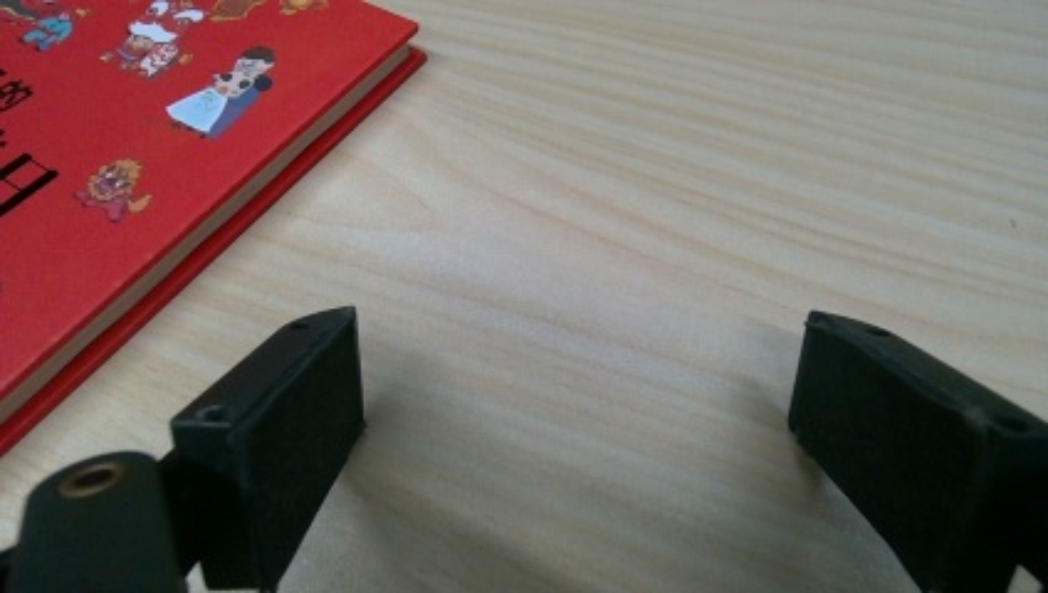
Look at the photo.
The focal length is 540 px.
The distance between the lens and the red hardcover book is 0.120 m.
